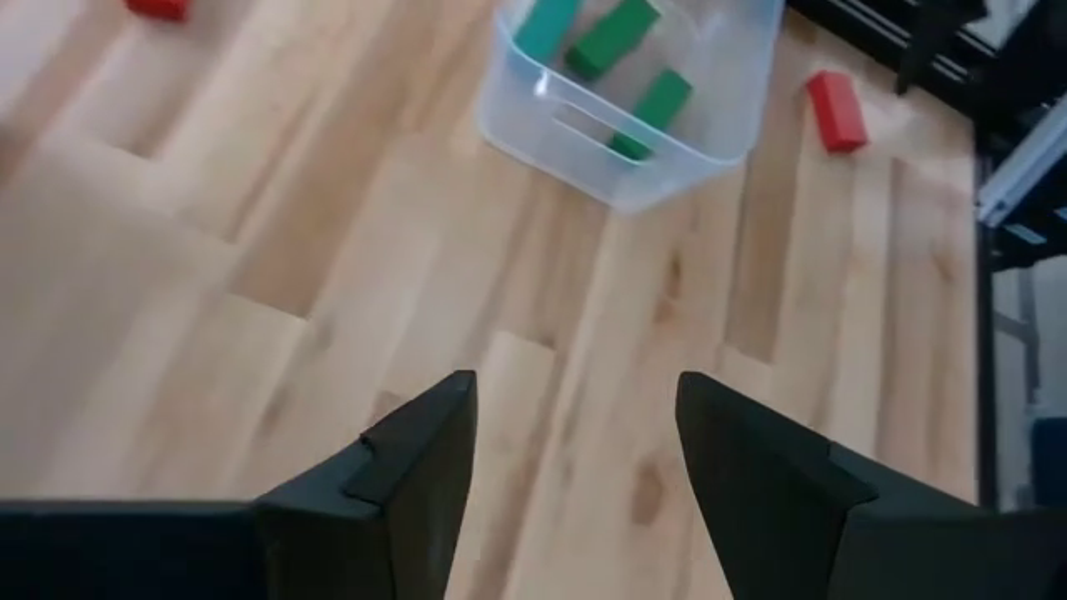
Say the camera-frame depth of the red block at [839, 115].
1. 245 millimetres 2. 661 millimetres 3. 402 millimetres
3. 402 millimetres
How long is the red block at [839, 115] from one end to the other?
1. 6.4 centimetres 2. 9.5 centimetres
1. 6.4 centimetres
